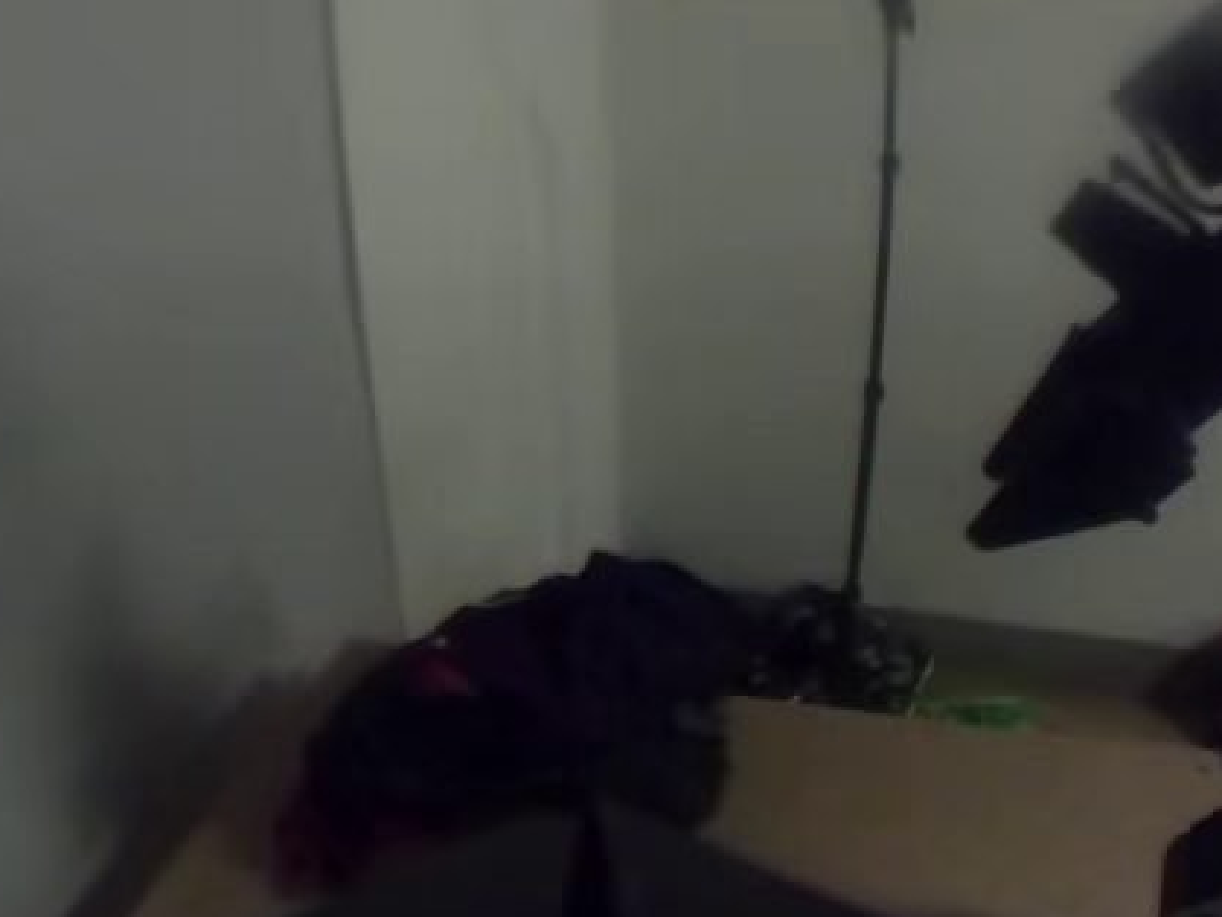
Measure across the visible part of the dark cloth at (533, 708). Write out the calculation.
True span ~ 29.9 cm
Opposite edges: (308, 746), (736, 675)
Span in the image = sqrt((736 - 308)**2 + (746 - 675)**2) = 434 px
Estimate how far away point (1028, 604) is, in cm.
203.0
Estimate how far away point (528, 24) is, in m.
1.354
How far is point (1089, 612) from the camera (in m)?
2.000
